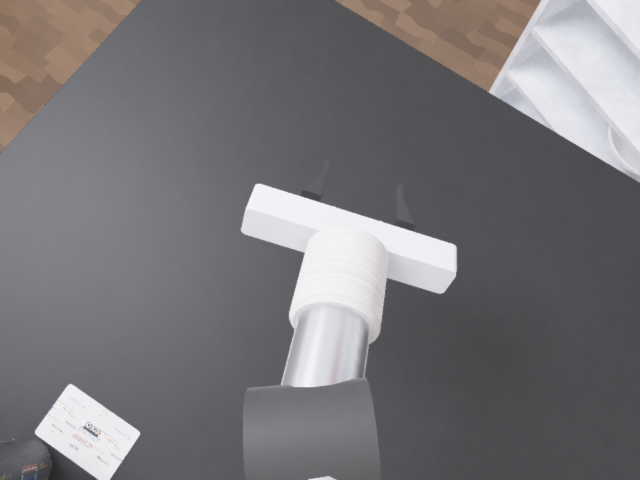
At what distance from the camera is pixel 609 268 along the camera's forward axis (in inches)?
22.32

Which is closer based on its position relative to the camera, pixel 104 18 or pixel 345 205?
pixel 345 205

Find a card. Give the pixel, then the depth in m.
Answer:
(87,433), 0.523 m

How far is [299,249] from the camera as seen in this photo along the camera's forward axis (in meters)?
0.374

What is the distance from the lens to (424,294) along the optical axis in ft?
1.835

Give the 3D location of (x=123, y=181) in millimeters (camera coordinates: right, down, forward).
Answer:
(-210, -63, 590)

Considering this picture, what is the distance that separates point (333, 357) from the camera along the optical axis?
0.947 feet

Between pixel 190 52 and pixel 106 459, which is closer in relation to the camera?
pixel 106 459

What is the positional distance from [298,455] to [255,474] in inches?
0.84

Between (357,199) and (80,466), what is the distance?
0.373m

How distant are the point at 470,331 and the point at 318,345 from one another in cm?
29.9

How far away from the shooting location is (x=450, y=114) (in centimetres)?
61.1

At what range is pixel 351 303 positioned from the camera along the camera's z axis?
30.9 centimetres

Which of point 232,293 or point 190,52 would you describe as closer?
point 232,293

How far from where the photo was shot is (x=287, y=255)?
569mm

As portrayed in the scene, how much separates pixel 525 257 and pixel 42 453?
50.2 centimetres

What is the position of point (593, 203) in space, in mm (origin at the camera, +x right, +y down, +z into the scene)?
(290, -39, 585)

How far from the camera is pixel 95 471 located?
0.514m
